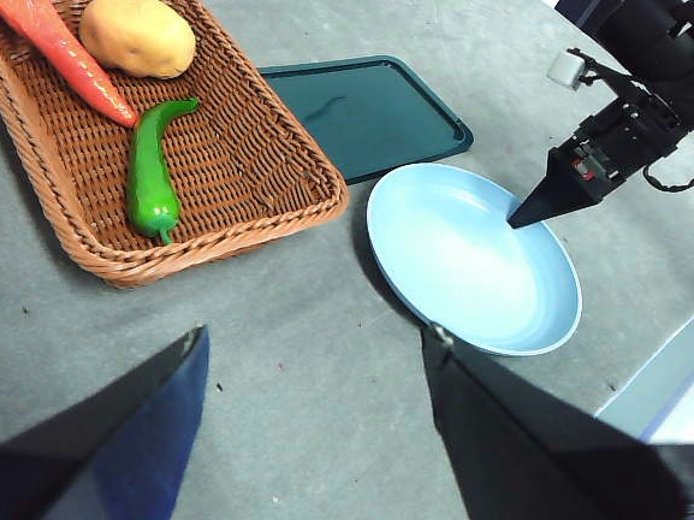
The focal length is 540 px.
In the camera frame, which vertical direction should the end effector take to avoid the yellow-orange potato: down or up? Format: JSON
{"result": "down"}
Is the yellow-orange potato placed to the right of the hand? Format: JSON
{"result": false}
Looking at the picture, would you say the plate near (466, 265) is left or right of the carrot? Format: JSON
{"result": "right"}
Horizontally in the frame, is the hand to the right or left of the dark green pepper? Format: JSON
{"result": "right"}
